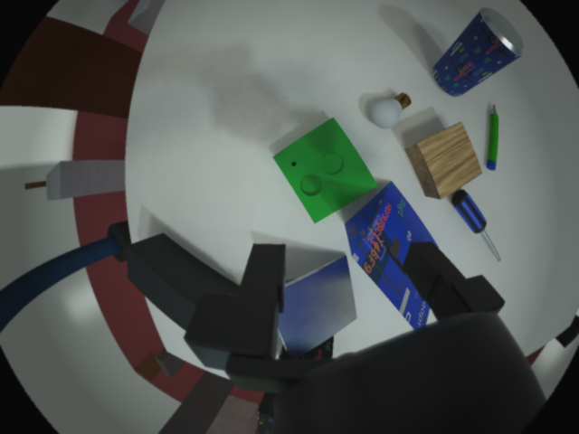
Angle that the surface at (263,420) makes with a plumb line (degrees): 90
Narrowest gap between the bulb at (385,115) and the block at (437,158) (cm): 2.8
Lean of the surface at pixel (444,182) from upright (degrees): 90
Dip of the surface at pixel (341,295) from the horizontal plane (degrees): 41
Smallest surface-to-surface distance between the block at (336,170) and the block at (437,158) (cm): 5.5
